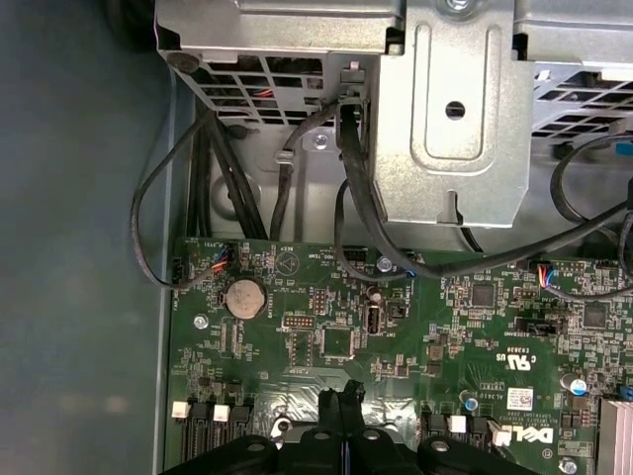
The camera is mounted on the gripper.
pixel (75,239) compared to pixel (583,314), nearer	pixel (75,239)
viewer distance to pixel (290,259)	21cm
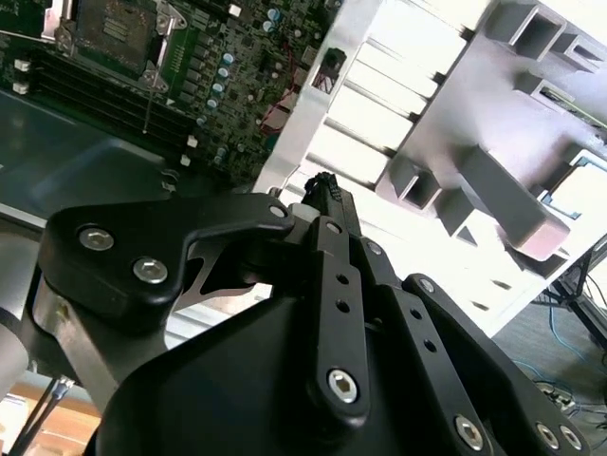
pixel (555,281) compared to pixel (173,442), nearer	pixel (173,442)
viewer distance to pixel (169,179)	34cm
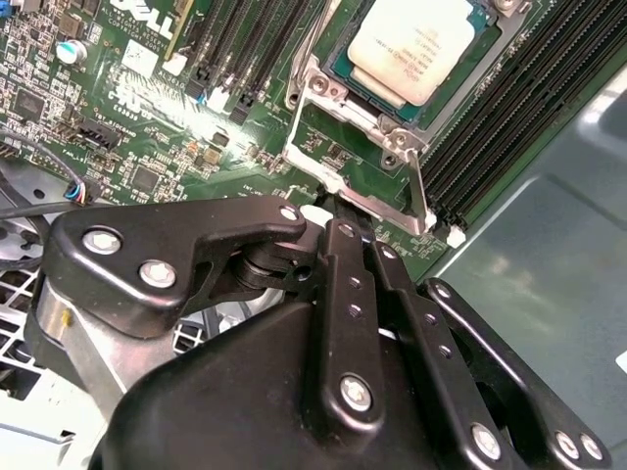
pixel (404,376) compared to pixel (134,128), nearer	pixel (404,376)
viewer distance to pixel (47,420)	17cm
